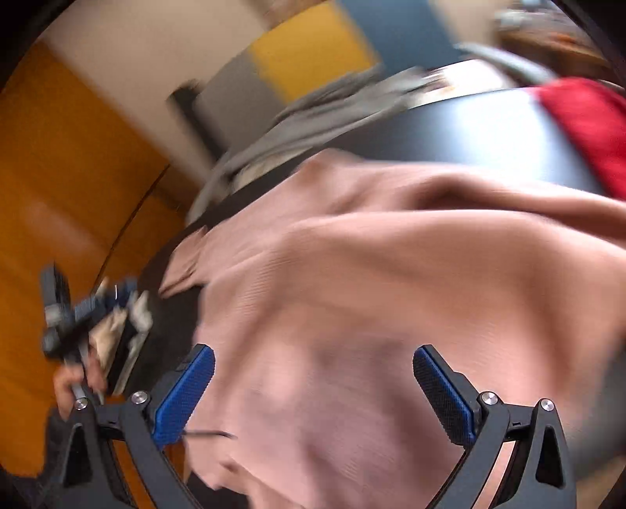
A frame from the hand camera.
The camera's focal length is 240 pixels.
How much further from the lens than the dark table at 489,129 is pixel 444,102?
7.9 cm
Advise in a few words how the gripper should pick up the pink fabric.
Pinch a raised fold and lift gently.
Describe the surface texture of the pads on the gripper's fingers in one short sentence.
The blue pads have a fine, bumpy texture.
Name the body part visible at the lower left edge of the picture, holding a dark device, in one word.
Hand
Which of these two is further from the camera: pixel 482,353, pixel 168,163?
Pixel 168,163
